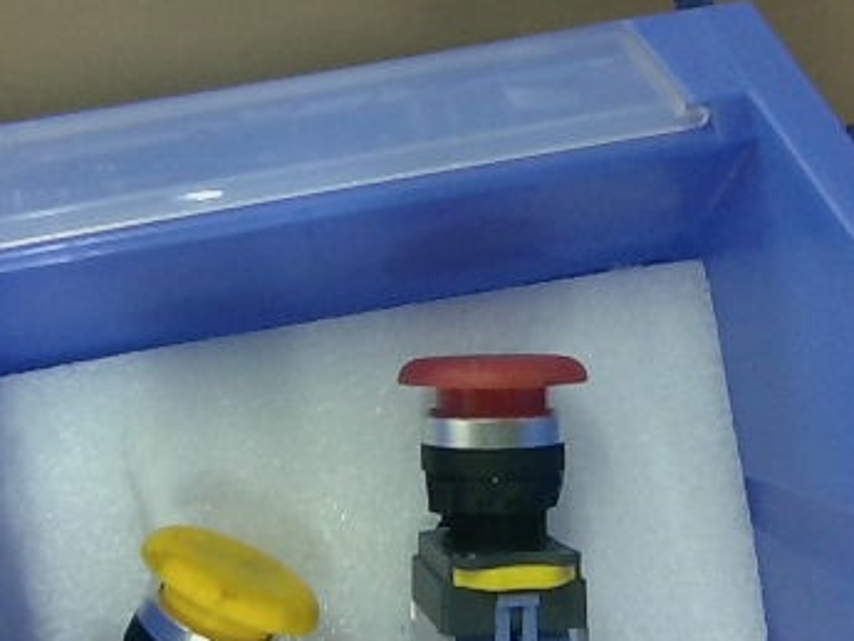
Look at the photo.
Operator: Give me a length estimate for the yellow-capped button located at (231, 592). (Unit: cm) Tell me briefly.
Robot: The span of the yellow-capped button located at (231, 592) along its longest direction is 3.6 cm.
